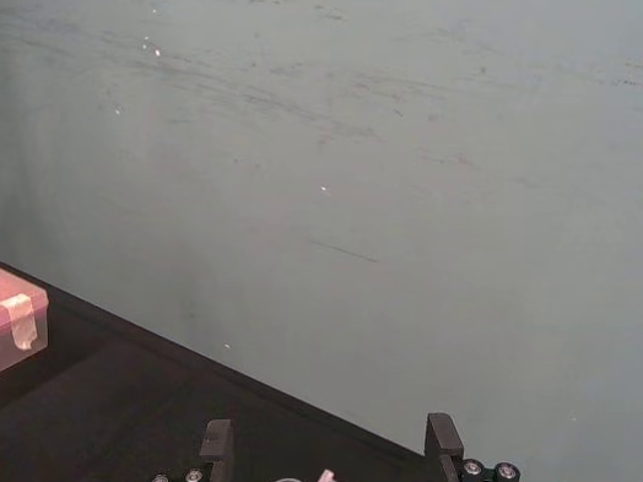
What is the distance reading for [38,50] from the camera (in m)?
0.816

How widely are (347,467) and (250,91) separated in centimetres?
54.1

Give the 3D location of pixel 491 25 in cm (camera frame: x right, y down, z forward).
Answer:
(19.3, -24.6, 56.4)

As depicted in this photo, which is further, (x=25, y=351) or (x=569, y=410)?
(x=569, y=410)

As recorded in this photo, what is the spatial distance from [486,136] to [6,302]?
1.759ft

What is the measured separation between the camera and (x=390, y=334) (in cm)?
75.6

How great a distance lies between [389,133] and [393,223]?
0.126m

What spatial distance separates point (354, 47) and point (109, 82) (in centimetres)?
41.6

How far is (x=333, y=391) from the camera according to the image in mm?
843

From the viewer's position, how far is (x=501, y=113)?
0.590m

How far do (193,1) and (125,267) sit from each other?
0.493 meters

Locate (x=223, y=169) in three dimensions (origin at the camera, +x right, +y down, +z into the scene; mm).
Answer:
(-154, -112, 766)

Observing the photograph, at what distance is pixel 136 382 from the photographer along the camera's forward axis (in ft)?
1.246

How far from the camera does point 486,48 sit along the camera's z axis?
57.4 cm

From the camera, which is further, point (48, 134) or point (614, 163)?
point (48, 134)

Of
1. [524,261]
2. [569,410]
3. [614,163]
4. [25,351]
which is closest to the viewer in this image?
[25,351]

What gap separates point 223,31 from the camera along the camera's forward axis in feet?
2.271

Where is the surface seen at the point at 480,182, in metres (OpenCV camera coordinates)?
(0.203, -0.075, 0.627)

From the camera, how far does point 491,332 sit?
69.2 centimetres

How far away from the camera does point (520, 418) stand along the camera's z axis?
2.378ft

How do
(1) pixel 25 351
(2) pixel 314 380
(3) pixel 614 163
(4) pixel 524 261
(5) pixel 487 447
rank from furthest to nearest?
(2) pixel 314 380, (5) pixel 487 447, (4) pixel 524 261, (3) pixel 614 163, (1) pixel 25 351

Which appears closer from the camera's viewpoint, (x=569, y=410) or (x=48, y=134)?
(x=569, y=410)

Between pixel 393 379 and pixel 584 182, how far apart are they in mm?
410
